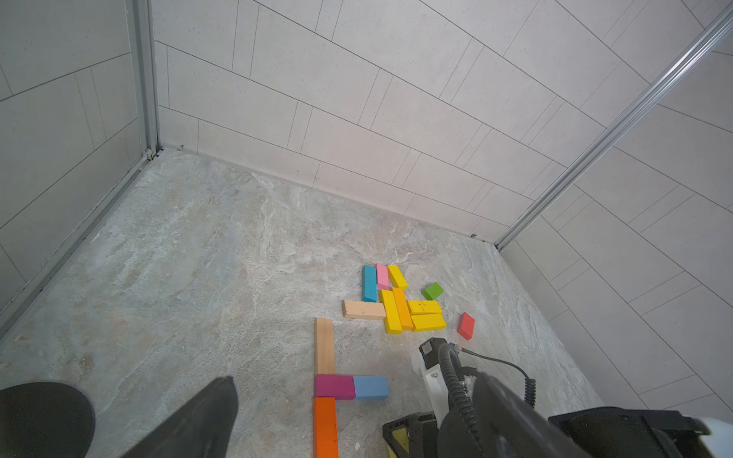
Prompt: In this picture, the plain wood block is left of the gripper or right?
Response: left

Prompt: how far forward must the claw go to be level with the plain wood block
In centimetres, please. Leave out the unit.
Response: 22.9

